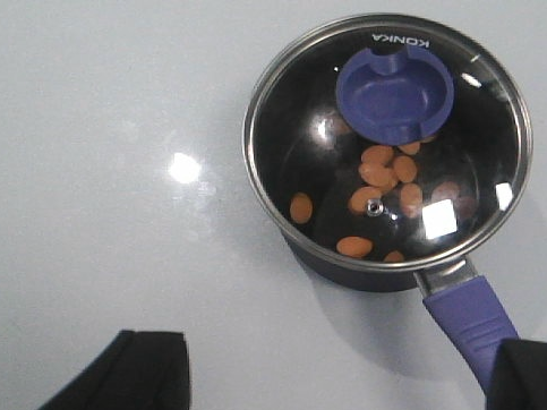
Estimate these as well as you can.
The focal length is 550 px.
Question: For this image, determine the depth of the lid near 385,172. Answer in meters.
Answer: The lid near 385,172 sits about 0.352 meters away.

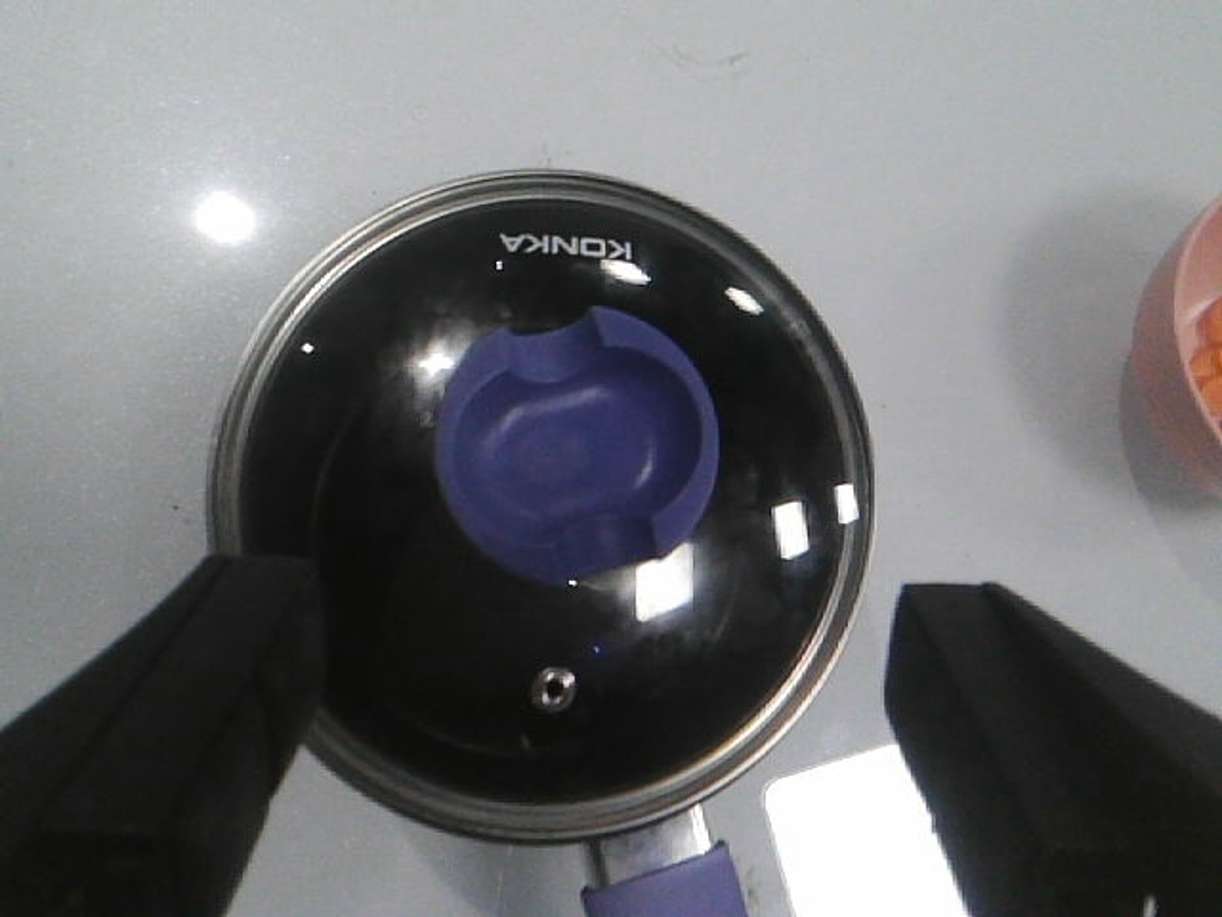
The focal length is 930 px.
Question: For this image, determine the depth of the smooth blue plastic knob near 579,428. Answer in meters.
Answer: The smooth blue plastic knob near 579,428 sits about 0.203 meters away.

